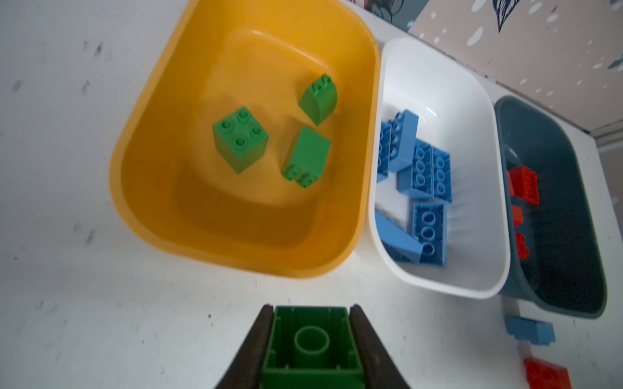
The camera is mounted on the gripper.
How far into the scene is the teal tub @ [566, 269], counting from the camera? Use centimetres. Roughly 28.7 cm.
How far into the scene is the yellow tub @ [141, 188], counting from the camera? Use centimetres. Roughly 14.0 cm.
How far into the scene is point [87, 240], counting from the camera? Use centimetres. Roughly 16.0 cm.
How far into the scene is the green brick @ [311, 350], counting from the camera? Use centimetres. Roughly 7.9 cm.
How far into the scene is the white tub @ [438, 88], counting from the camera? Use centimetres. Roughly 28.9 cm.
